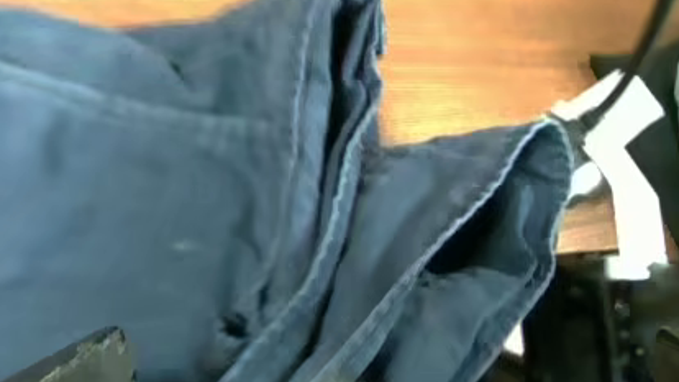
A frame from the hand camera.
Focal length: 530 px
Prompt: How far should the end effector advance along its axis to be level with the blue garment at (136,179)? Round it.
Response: The blue garment at (136,179): 15 cm.

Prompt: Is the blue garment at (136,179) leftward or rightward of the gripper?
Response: Easy: left.

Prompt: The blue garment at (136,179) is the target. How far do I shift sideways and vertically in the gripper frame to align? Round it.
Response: You'd move 12 cm to the left and 4 cm down.

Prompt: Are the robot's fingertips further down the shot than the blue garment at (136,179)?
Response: Yes.

